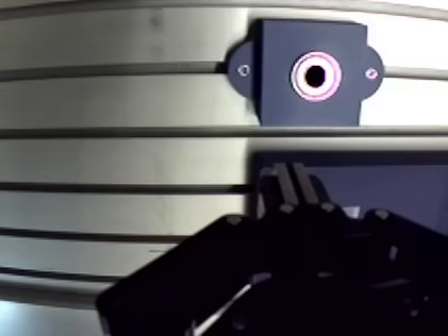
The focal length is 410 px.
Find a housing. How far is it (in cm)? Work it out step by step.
Pixel: (283, 42)
Edges: (303, 19), (303, 126)
Size in pixels = 126 - 19 = 107 px
Real size: about 7.5 cm
Distance = focal length * real size / size in pixels = 410 * 7.5 / 107 = 28.7 cm
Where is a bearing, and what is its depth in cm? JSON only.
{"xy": [299, 75], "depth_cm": 27.3}
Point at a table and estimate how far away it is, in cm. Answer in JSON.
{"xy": [33, 47], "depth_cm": 28.7}
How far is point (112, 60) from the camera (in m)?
0.292
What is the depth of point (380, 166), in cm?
30.0
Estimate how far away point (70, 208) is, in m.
0.339
